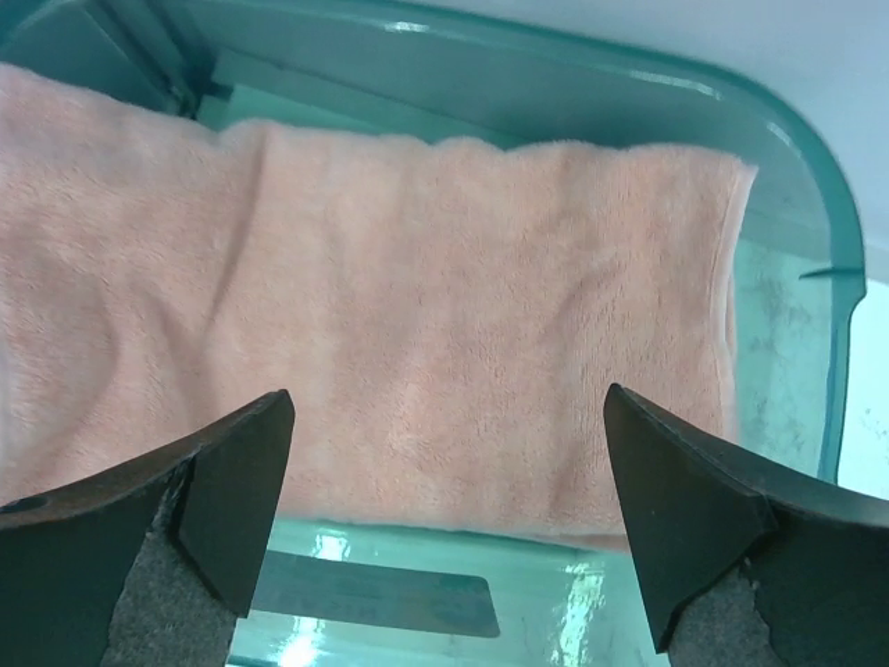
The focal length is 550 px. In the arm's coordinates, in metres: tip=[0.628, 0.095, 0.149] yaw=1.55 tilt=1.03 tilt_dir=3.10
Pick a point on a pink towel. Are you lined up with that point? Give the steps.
Pink towel: at (446, 299)
Spot straight below the gripper: (441, 409)
Error right in the picture ≈ 0.002 m
Error up in the picture ≈ 0.051 m
Picture right, in the arm's axes = (cos(yaw), sin(yaw)) = (cos(1.55), sin(1.55)) = (0.021, 1.000)
Picture up, in the arm's axes = (-sin(yaw), cos(yaw)) = (-1.000, 0.021)
Move = error right × picture right + error up × picture up = 0.002 × (0.021, 1.000) + 0.051 × (-1.000, 0.021) = (-0.051, 0.003) m
Goal = tip + move = (0.628, 0.095) + (-0.051, 0.003) = (0.577, 0.098) m
Length of the move = √((-0.051)² + 0.003²) = 0.051 m
Lined up (within 0.02 m)? 0.051 ≥ 0.02, so no
